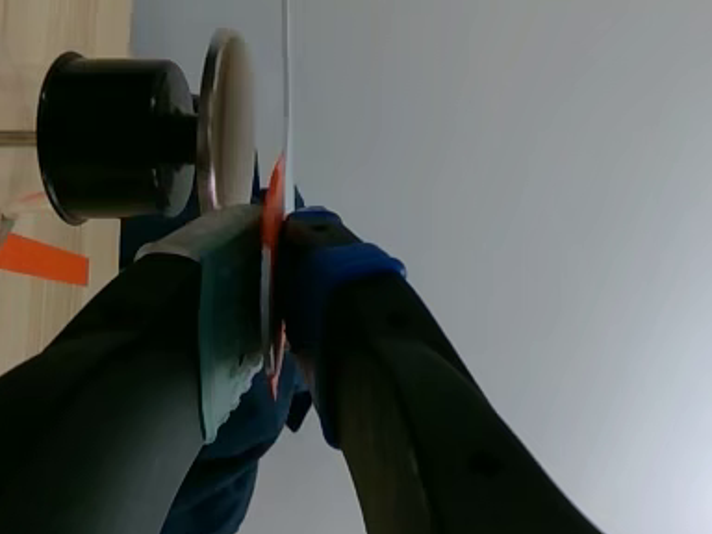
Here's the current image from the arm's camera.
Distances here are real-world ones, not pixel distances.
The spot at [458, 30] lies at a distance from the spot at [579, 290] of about 48.1 centimetres.
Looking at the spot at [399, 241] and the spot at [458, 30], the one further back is the spot at [399, 241].
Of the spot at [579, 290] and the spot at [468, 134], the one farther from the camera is the spot at [579, 290].
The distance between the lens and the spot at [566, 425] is 137.5 centimetres.
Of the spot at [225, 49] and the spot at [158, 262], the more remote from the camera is the spot at [225, 49].
